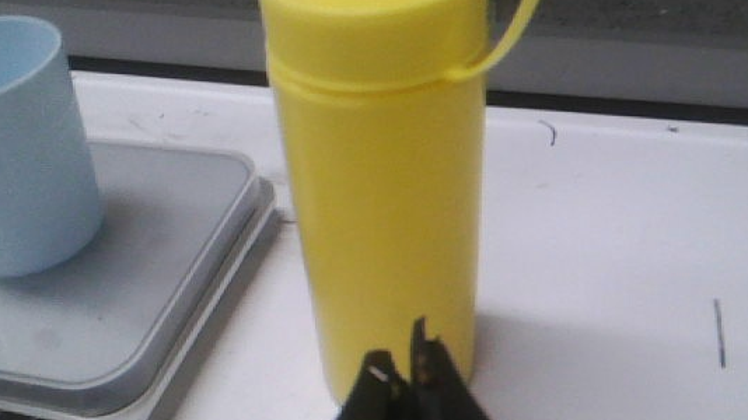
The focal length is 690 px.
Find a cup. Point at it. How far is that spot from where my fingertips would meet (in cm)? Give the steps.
Where the fingertips would meet: at (412, 401), depth ≈ 11.7 cm
Cup: at (27, 207), depth ≈ 25.9 cm
Forward = object depth - fingertip depth = 25.9 - 11.7 = 14.2 cm
Right of the fingertips ≈ -14.0 cm
Down from the fingertips ≈ -3.4 cm
Total distance = √(forward² + right² + down²) = √(14.2² + (-14.0)² + (-3.4)²) = 20.2 cm
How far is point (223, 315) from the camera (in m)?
0.305
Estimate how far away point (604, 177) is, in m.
0.375
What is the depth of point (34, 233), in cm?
26.8
